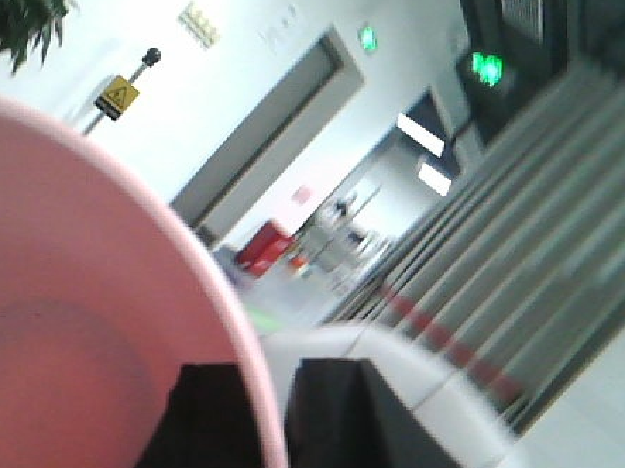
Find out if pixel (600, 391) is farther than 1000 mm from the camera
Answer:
Yes.
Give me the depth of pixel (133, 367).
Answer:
15.1 cm.
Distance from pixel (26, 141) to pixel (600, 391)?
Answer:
293.6 cm.
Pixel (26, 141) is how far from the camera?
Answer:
11.8 cm.
